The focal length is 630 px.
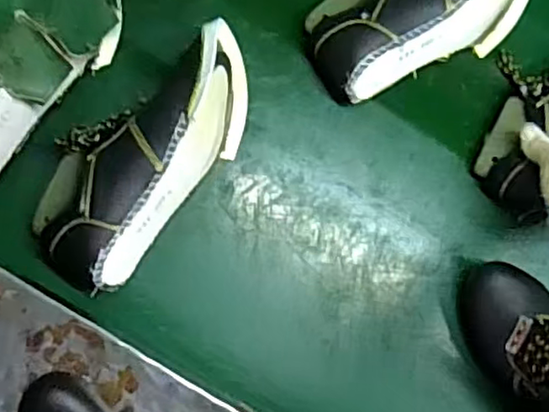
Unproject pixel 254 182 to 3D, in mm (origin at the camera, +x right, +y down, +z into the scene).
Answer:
(-22, -25, 712)

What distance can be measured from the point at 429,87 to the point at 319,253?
236 mm

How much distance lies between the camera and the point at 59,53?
25.35 inches

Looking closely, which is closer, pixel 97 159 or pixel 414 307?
pixel 97 159

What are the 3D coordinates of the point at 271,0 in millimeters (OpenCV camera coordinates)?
(-2, -256, 815)

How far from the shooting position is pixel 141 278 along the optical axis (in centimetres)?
67.9

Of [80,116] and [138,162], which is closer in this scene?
[138,162]

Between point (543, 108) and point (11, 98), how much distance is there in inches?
21.82

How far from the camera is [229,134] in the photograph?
2.332 ft

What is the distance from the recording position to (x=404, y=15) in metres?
0.684

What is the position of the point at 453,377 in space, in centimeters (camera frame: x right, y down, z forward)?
(20.6, 19.6, 70.1)

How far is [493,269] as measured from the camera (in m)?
0.679

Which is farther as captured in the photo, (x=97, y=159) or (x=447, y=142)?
(x=447, y=142)

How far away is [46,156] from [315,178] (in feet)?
0.940

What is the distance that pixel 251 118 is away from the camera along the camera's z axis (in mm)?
720

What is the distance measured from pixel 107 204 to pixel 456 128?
1.328 feet

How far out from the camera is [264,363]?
0.687 metres

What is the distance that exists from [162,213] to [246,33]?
0.761 feet

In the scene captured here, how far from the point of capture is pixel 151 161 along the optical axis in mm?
623

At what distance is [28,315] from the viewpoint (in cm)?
62.6

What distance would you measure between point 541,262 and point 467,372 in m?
0.152
